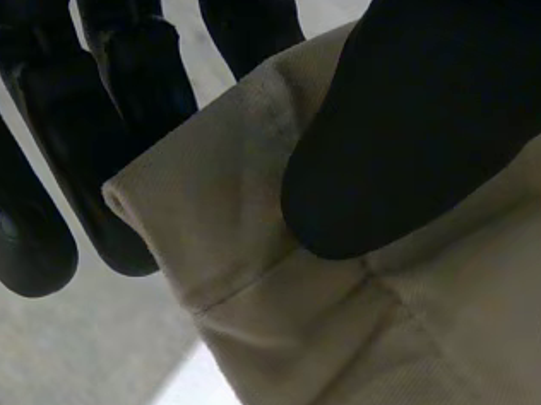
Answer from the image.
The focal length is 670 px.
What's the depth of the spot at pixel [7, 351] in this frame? 19.7 in
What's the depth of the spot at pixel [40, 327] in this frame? 20.2 in
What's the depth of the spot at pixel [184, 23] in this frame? 23.3 in
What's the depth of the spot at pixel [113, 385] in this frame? 21.0 in
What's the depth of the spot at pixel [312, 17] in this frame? 25.5 in
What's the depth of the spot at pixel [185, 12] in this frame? 23.3 in
